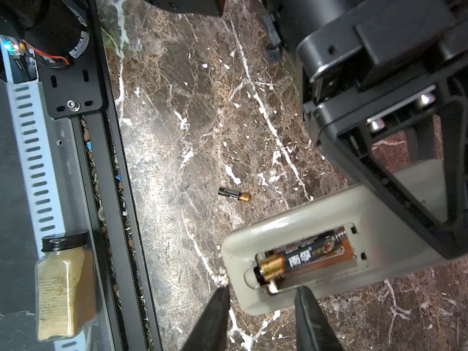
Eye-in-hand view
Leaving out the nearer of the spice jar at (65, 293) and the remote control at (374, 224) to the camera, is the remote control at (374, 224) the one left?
No.

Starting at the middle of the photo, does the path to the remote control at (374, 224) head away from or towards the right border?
Towards.

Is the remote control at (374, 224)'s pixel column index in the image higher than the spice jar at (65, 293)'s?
Yes.

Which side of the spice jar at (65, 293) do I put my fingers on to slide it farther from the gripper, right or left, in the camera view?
Right.

